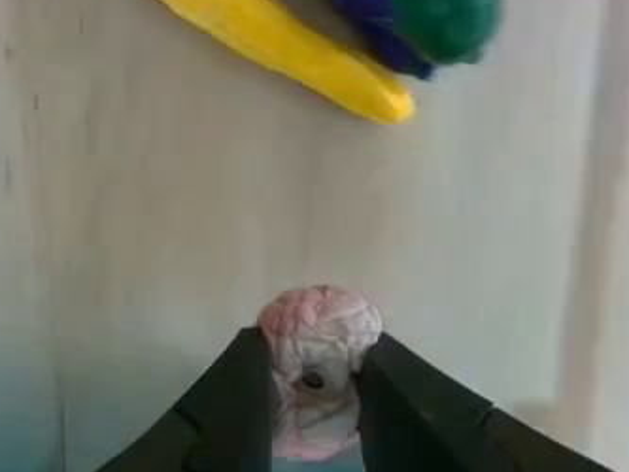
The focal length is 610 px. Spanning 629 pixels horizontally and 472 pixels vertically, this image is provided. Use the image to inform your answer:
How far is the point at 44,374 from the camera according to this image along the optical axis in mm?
142

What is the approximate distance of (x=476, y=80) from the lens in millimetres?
148

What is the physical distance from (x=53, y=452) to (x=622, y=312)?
0.501 feet

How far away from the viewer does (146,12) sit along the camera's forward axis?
0.130m

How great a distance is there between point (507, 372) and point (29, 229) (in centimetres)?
12.6

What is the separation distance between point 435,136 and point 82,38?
0.083 meters

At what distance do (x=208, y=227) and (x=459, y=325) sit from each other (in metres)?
0.070

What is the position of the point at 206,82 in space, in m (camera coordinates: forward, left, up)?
(0.136, 0.024, 0.034)

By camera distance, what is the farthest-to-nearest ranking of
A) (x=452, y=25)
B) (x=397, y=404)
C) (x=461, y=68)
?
(x=461, y=68) → (x=452, y=25) → (x=397, y=404)

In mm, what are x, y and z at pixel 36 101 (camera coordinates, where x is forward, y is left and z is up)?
(129, 60, 29)

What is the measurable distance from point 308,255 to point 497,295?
51 mm

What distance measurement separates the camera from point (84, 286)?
14.0 centimetres

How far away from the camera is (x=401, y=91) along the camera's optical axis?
5.44 inches

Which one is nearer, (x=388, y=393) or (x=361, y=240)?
(x=388, y=393)

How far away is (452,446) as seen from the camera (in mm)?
68

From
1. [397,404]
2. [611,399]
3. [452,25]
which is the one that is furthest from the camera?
[611,399]

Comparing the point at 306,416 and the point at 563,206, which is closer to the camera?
the point at 306,416

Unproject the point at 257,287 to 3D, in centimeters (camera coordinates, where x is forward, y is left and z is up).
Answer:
(14.9, 1.4, -1.3)

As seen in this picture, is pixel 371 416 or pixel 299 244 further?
pixel 299 244

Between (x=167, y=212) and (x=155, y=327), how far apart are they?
0.093ft

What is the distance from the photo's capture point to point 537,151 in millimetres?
156

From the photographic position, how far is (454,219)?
155 mm

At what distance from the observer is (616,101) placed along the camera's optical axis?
6.18 inches
